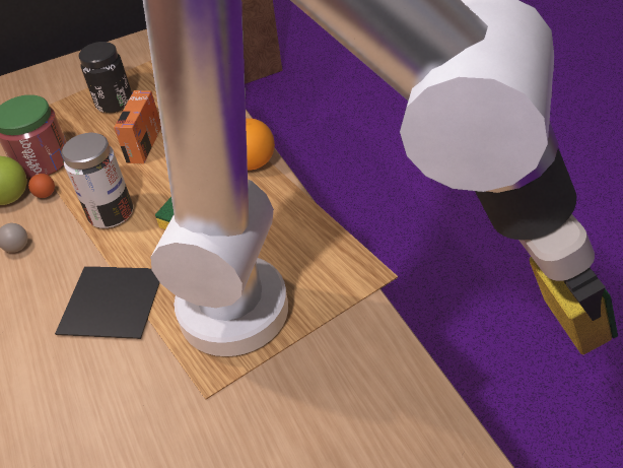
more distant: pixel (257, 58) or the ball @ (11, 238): pixel (257, 58)
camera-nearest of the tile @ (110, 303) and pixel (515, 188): pixel (515, 188)
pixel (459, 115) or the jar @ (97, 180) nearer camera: pixel (459, 115)
